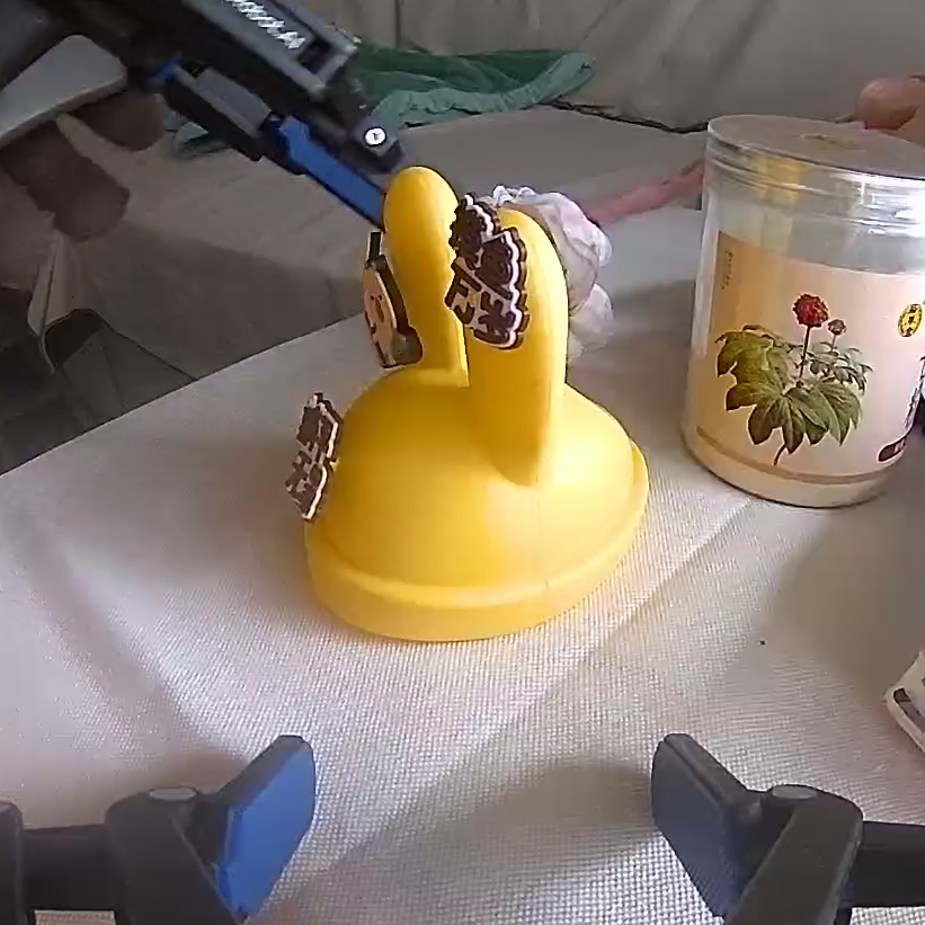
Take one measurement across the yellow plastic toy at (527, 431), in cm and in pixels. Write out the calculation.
True size: about 7.3 cm
Edge pixels: (364, 392), (643, 460)
Apparent size = sqrt((643 - 364)^2 + (460 - 392)^2) = 287 px
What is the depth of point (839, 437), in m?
0.221
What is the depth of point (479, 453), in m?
0.186
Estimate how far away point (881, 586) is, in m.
0.207
